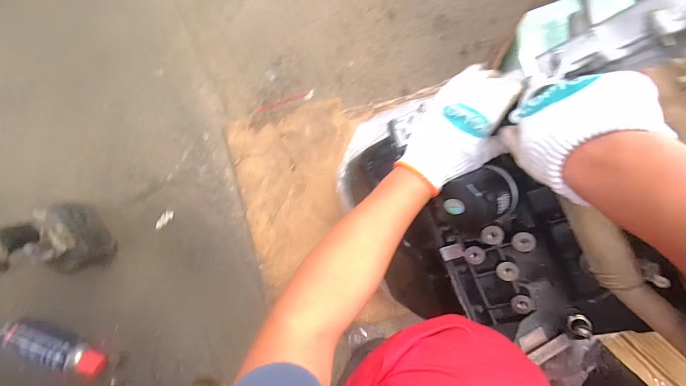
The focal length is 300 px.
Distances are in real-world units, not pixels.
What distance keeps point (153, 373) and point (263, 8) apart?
801mm

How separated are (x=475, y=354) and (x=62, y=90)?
3.069 feet

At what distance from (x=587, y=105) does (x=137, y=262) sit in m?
0.764

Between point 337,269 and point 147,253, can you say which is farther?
point 147,253

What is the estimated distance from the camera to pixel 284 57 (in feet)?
2.203

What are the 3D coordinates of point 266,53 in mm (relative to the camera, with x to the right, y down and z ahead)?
(-170, -308, 670)

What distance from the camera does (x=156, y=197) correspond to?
61.8 centimetres

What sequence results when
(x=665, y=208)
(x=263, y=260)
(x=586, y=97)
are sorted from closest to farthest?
(x=665, y=208), (x=586, y=97), (x=263, y=260)

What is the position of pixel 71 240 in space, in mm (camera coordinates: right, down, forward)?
(-485, 85, 540)

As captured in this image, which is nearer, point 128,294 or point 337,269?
point 337,269

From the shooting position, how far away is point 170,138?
0.619m

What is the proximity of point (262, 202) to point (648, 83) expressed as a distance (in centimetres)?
56.9

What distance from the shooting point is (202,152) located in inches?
24.57

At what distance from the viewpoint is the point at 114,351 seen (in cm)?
60.7

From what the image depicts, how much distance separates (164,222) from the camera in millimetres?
622

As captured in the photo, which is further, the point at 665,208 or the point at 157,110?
the point at 157,110

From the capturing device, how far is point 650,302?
33.2 centimetres

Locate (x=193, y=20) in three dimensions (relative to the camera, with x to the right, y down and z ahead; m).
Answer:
(-0.328, -0.378, 0.660)

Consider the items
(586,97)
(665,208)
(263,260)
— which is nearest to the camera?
(665,208)

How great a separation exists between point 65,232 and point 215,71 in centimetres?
41.6

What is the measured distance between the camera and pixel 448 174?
14.09 inches

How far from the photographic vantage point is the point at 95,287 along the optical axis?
615 millimetres

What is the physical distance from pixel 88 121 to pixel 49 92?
166 millimetres
